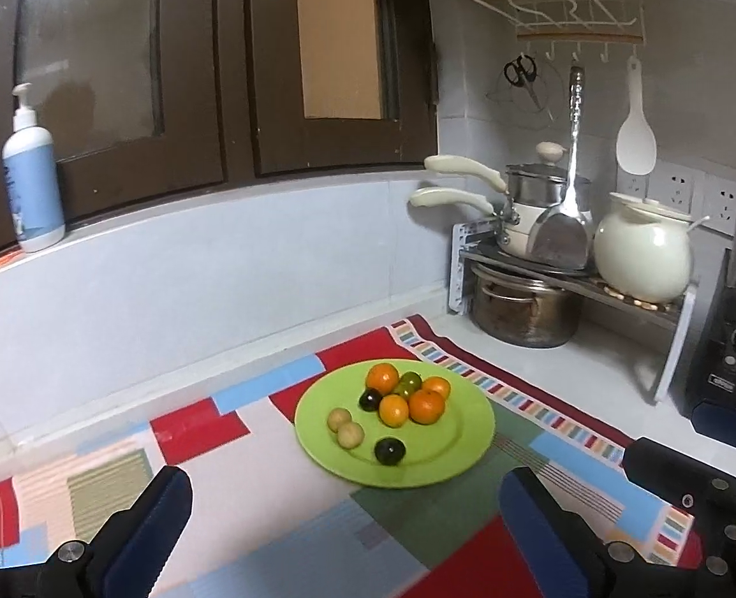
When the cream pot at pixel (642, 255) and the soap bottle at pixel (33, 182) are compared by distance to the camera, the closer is the soap bottle.
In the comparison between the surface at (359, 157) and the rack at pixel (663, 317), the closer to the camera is the rack at pixel (663, 317).
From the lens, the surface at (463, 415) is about 42.1 centimetres away.
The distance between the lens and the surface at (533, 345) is 58.5 centimetres.
